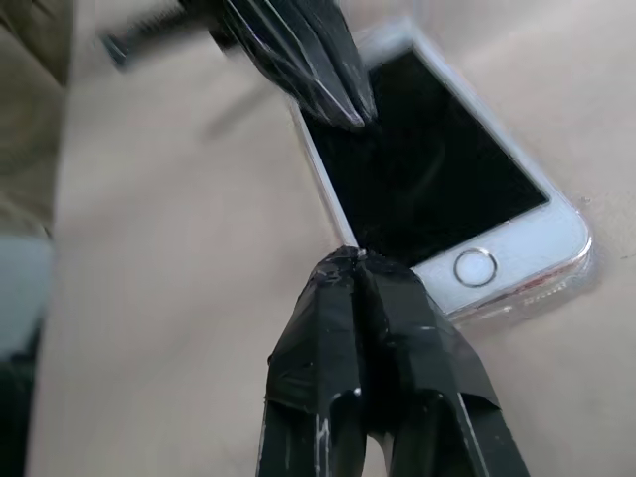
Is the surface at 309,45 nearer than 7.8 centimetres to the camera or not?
no
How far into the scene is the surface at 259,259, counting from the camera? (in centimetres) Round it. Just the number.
14
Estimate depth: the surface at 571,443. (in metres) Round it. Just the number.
0.08
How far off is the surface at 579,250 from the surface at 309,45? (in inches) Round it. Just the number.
4
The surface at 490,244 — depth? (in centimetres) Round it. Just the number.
10
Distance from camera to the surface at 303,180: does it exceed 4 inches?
yes
